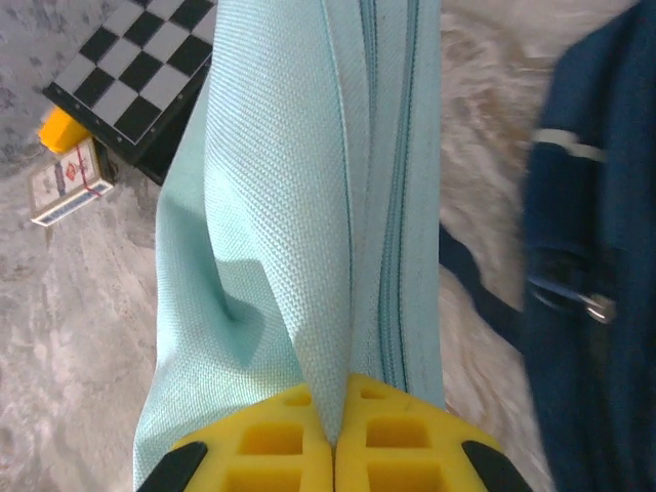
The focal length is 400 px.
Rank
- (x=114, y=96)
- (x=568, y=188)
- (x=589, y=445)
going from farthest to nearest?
(x=114, y=96) > (x=568, y=188) > (x=589, y=445)

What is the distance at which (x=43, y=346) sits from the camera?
37.8 cm

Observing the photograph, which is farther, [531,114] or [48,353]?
[48,353]

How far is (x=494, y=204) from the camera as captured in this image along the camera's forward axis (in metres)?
0.30

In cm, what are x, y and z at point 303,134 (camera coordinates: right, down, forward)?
(-0.6, -2.5, 8.8)

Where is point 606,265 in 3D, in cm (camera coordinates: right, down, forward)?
(15.7, 1.1, 22.5)

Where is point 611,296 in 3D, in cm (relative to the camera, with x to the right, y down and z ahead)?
(15.5, 2.8, 21.8)

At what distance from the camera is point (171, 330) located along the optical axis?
110 millimetres

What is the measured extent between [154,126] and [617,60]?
0.37 metres

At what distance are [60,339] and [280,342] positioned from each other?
14.61 inches

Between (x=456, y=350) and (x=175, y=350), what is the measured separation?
22.1 cm

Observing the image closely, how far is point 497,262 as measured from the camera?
290 mm

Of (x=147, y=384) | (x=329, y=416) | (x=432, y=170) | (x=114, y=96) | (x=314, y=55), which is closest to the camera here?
(x=329, y=416)

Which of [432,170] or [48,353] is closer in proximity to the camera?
[432,170]

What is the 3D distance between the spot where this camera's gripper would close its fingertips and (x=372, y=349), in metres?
0.02

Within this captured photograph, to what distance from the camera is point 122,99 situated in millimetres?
389

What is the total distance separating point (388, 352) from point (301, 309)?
0.04 m

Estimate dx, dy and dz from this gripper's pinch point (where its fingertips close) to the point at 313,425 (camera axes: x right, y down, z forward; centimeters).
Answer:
(-0.4, -0.4, -2.4)

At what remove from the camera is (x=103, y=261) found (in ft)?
1.28

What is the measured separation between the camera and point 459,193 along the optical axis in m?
0.31

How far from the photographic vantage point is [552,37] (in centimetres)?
33.1

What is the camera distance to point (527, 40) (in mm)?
337

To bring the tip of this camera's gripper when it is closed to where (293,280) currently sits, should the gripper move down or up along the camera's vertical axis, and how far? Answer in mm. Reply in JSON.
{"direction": "up", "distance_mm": 29}

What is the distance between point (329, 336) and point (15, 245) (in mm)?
486

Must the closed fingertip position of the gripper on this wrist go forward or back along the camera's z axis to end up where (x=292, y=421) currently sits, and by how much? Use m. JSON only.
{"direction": "back", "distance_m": 0.022}

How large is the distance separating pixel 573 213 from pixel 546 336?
78 millimetres

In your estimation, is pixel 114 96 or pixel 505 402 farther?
pixel 114 96
